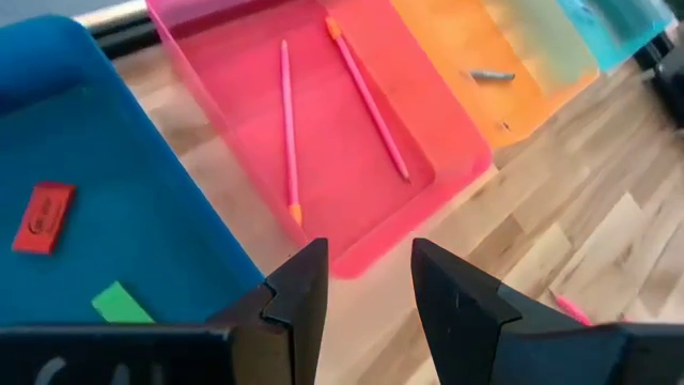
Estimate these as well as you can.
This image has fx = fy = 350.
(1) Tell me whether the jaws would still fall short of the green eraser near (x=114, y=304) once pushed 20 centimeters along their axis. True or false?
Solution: False.
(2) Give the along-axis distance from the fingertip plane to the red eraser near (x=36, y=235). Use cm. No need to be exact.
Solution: 11
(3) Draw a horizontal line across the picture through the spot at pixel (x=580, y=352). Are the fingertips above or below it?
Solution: Above.
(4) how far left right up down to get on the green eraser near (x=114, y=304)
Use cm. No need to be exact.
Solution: left by 17, down by 10
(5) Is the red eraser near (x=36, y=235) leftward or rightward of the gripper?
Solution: left
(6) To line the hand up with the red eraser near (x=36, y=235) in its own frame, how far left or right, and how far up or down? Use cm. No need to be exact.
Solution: left by 21, down by 5
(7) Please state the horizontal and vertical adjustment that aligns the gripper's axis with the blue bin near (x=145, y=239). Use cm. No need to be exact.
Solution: left by 16, down by 6
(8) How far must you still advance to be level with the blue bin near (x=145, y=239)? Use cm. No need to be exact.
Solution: 13
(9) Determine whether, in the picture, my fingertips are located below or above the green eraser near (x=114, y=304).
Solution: Above.
